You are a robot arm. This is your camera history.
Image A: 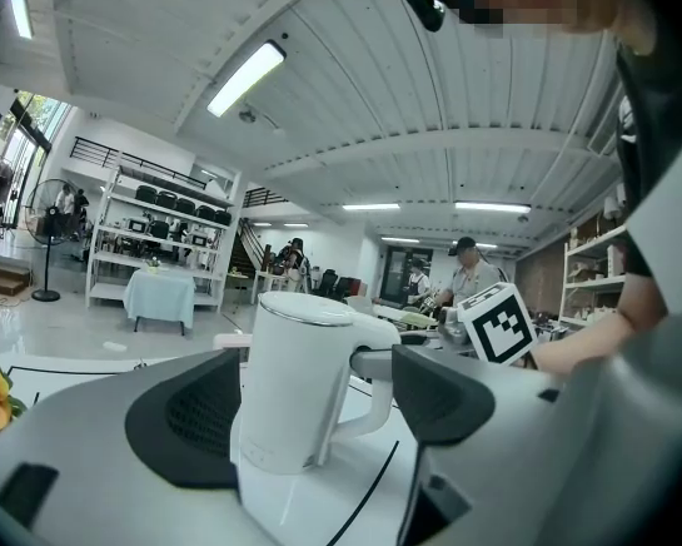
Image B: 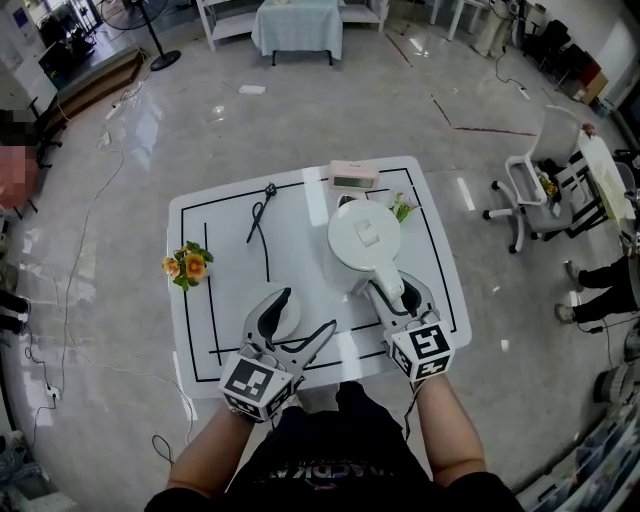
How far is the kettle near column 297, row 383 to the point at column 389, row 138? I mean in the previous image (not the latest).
2.66 m.
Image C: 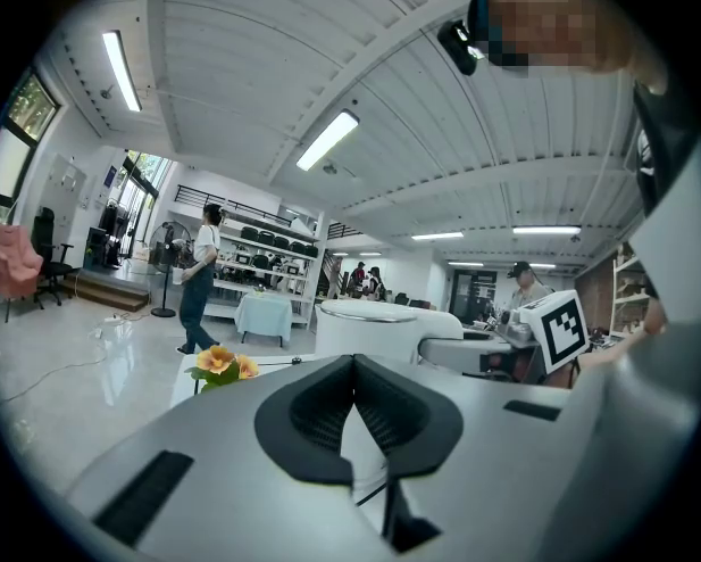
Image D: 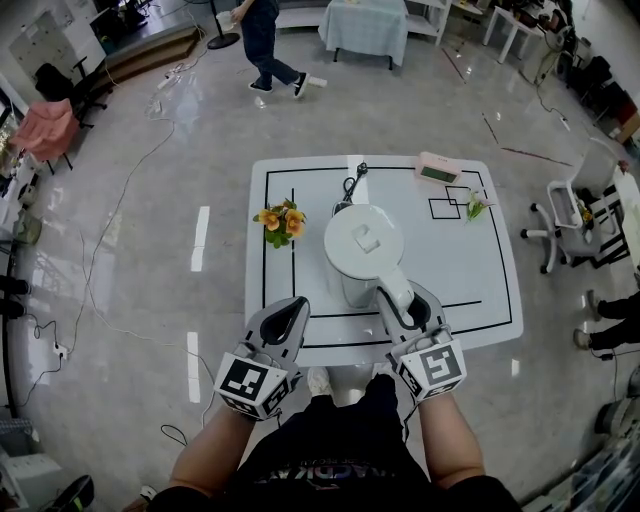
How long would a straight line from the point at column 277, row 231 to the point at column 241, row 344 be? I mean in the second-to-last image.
2.15 m.
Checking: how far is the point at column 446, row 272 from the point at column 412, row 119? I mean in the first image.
4.26 m.
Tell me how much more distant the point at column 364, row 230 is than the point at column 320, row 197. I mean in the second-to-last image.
0.86 m.
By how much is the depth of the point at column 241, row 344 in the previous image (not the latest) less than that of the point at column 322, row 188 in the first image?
1.93 m.
